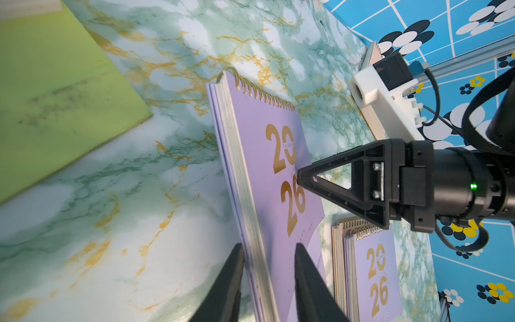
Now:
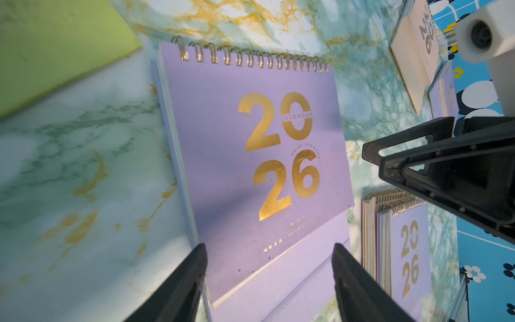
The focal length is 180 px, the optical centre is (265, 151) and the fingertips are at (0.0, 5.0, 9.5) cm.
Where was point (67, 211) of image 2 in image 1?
[88, 240]
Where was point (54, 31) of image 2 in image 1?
[93, 111]
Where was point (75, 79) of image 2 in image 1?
[105, 143]
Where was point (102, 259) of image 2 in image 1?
[109, 279]
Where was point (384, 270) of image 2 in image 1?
[352, 291]
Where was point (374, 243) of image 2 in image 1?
[343, 265]
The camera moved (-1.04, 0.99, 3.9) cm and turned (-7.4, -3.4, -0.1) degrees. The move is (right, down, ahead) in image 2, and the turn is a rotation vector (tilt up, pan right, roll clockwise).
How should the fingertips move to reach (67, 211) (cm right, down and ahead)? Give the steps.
In image 1: (88, 240)
Lens distortion: small
Corrected for the turn = (88, 240) rotated by (7.4, 3.4, 0.1) degrees = (116, 209)
Disparity in x = 116 − 67 = 49 px
Pixels from centre = 116 − 265 = -149 px
Depth = (focal length × move right − pixels from centre × move ahead) / disparity = (180 × (-1.04) − (-149) × 3.9) / 49 = (-187.2 − (-581.1)) / 49 = 393.9 / 49 = 8.0 cm
Right of the camera ≈ -8.9 cm
Down from the camera ≈ 2.5 cm
Offset = (right, down, depth) − fingertips = (-8.9, 2.5, 8.0) − (0.0, 5.0, 9.5) = (-8.9, -2.5, -1.5) cm
Between the fingers? no
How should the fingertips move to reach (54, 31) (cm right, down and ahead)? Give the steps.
In image 1: (93, 111)
Lens distortion: small
Corrected for the turn = (93, 111) rotated by (7.4, 3.4, 0.1) degrees = (107, 88)
Disparity in y = 88 − 31 = 57 px
Pixels from centre = 88 − 151 = -63 px
Depth = (focal length × move down − pixels from centre × move ahead) / disparity = (180 × 0.99 − (-63) × 3.9) / 57 = (178.2 − (-245.7)) / 57 = 423.9 / 57 = 7.4 cm
Right of the camera ≈ -8.8 cm
Down from the camera ≈ -4.6 cm
Offset = (right, down, depth) − fingertips = (-8.8, -4.6, 7.4) − (0.0, 5.0, 9.5) = (-8.8, -9.6, -2.1) cm
Between the fingers? no
